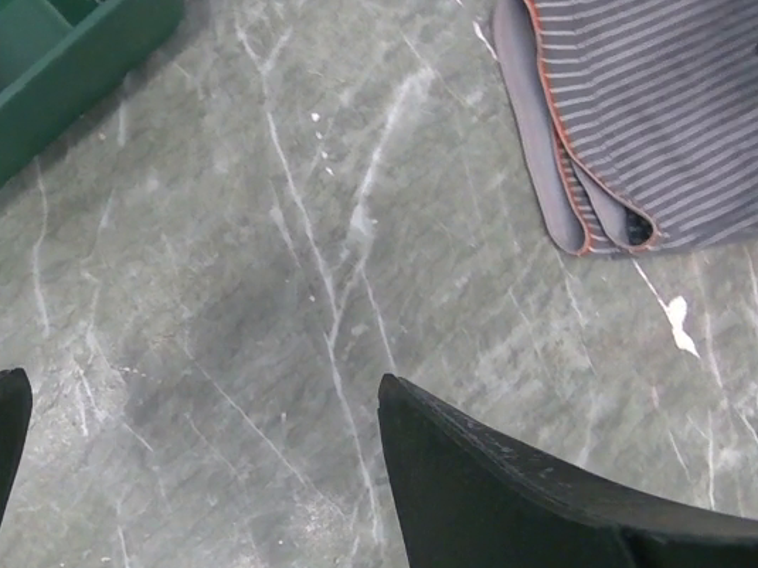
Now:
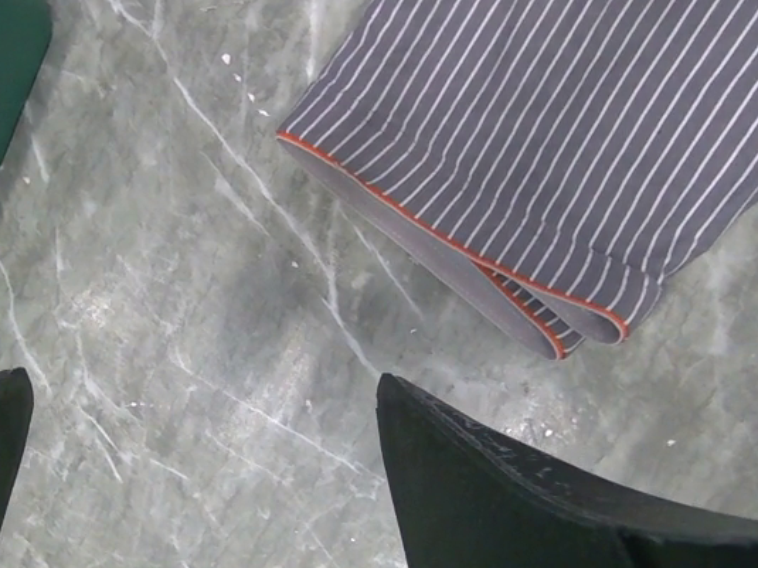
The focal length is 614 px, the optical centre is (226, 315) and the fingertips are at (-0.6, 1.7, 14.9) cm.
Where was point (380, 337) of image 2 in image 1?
[359, 379]
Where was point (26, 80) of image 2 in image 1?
[138, 55]
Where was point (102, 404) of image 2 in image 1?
[96, 359]
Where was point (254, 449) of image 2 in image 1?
[223, 441]
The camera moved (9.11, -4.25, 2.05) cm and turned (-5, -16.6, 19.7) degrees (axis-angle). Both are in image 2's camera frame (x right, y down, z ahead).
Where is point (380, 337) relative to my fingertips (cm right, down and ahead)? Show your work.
In image 1: (359, 379)
Lens distortion: small
Corrected for the turn = (359, 379) rotated by (5, 16.6, -19.7) degrees = (566, 243)
Shift in x = 566 - 380 = 186 px
Pixels from centre = 566 - 226 = 340 px
Depth = (focal length * move right - pixels from centre * move ahead) / shift = (614 * 9.11 - 340 * 2.05) / 186 = (5593.54 - 697) / 186 = 4896.54 / 186 = 26.3 cm
Right of the camera = (x - centre x) * depth / focal length = (380 - 226) * 26.3 / 614 = 6.6 cm
Down from the camera = (y - centre y) * depth / focal length = (337 - 315) * 26.3 / 614 = 0.9 cm
Offset = (right, down, depth) - fingertips = (6.6, 0.9, 26.3) - (-0.6, 1.7, 14.9) = (7.2, -0.8, 11.4) cm
Between the fingers? no
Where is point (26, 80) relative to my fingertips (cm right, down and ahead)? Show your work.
In image 1: (138, 55)
Lens distortion: small
Corrected for the turn = (138, 55) rotated by (5, 16.6, -19.7) degrees = (220, 12)
Shift in x = 220 - 26 = 194 px
Pixels from centre = 220 - 226 = -6 px
Depth = (focal length * move right - pixels from centre * move ahead) / shift = (614 * 9.11 - (-6) * 2.05) / 194 = (5593.54 - (-12.3)) / 194 = 5605.84 / 194 = 28.9 cm
Right of the camera ≈ -9.5 cm
Down from the camera ≈ -11.2 cm
Offset = (right, down, depth) - fingertips = (-9.5, -11.2, 28.9) - (-0.6, 1.7, 14.9) = (-8.9, -12.9, 14.0) cm
Between the fingers? no
